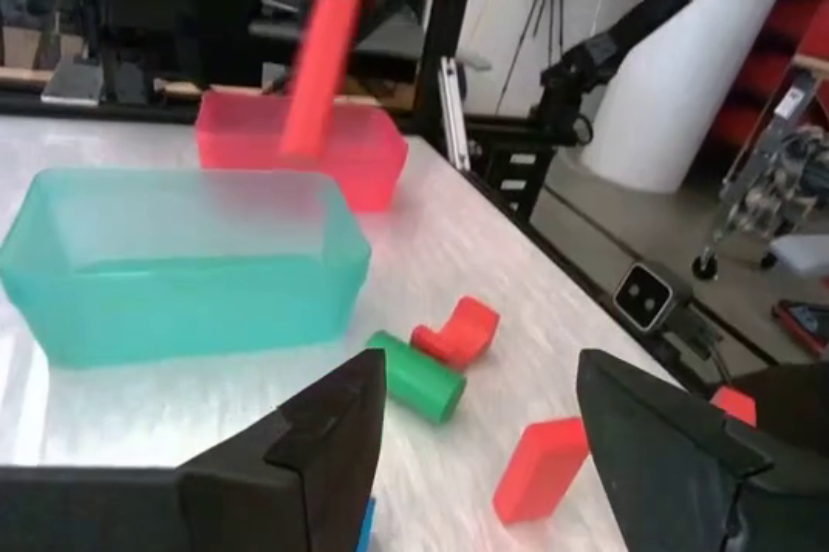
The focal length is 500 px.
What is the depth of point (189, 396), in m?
0.274
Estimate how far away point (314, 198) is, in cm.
38.5
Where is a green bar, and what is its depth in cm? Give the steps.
Position in the image: (426, 385)
Endpoints: (397, 400), (423, 354)
Apparent size = √((423 - 397)² + (400 - 354)²) = 53 px
True size ≈ 3.0 cm
Distance from the camera = focal length × true size / apparent size = 500 × 3.0 / 53 = 28.3 cm
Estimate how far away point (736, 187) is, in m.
2.133
